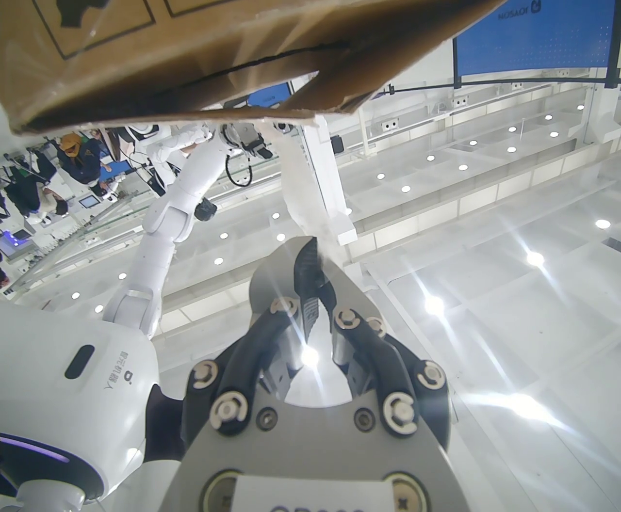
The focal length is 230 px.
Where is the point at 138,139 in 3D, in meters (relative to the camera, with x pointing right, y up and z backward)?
(-1.341, 0.871, -1.660)

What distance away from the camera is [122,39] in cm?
7.0

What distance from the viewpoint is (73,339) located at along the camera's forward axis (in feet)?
1.276

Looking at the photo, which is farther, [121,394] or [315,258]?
[121,394]

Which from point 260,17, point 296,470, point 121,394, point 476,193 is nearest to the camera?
point 296,470

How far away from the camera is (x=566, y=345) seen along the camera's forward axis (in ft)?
9.474

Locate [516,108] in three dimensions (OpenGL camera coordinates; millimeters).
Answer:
(4988, 3689, -5338)

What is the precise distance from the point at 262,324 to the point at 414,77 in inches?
144.06

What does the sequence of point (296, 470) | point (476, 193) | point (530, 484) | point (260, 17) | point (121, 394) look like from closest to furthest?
point (296, 470)
point (260, 17)
point (121, 394)
point (530, 484)
point (476, 193)

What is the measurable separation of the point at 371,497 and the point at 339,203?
5908mm

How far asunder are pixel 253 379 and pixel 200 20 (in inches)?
4.85

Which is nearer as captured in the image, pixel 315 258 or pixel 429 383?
pixel 429 383

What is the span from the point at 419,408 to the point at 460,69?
10.447 feet

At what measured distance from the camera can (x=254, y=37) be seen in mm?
95

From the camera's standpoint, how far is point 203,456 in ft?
0.174

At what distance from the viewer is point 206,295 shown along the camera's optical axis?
553.9cm

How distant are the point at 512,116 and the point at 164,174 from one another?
25.360 ft

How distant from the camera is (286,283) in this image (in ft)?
0.340

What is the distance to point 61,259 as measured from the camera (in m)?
5.124

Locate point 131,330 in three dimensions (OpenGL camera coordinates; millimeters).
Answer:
(-401, -162, -482)

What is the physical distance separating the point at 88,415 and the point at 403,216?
580.7 cm

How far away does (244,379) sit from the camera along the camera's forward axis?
6.8 centimetres

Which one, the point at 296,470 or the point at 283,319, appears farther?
the point at 283,319
